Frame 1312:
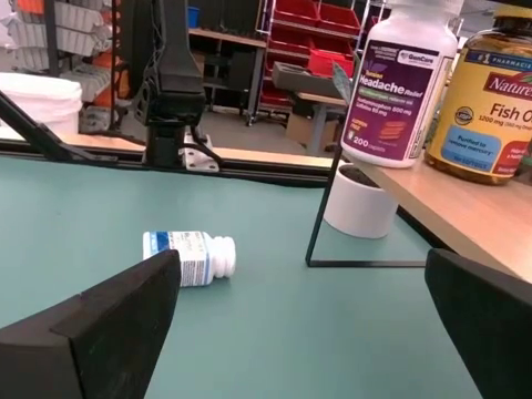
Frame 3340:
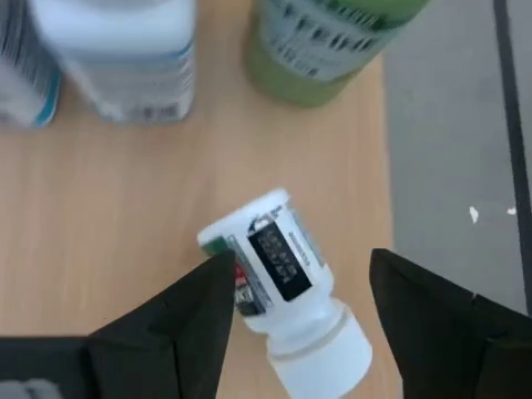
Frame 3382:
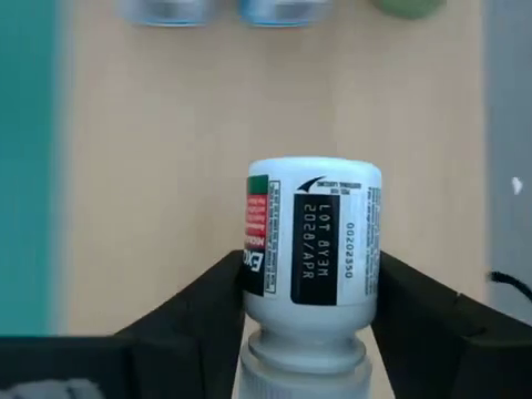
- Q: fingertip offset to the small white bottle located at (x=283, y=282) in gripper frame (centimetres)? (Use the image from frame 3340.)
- The displacement from the fingertips to the small white bottle located at (x=283, y=282) in the end-effector frame is 0.6 centimeters left, 0.8 centimeters down and 0.1 centimeters forward.
